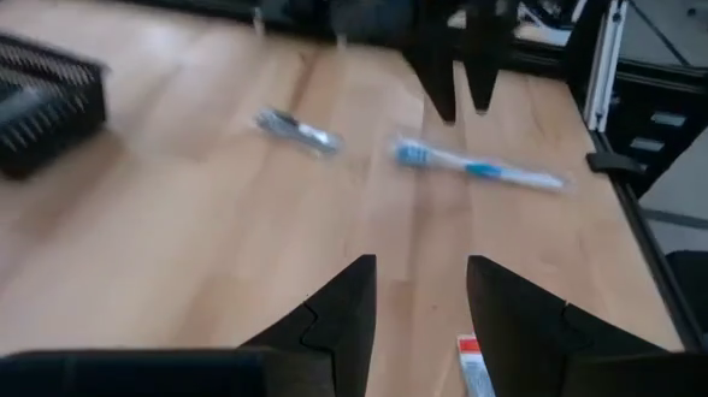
If the gripper were to line up with the black basket located at <43, 136>, would it shift left or right?
[A] right
[B] left

[B]

How far must the jaws travel forward to reach the level of the black basket located at <43, 136>?
[A] 11.4 cm
[B] 19.2 cm

[B]

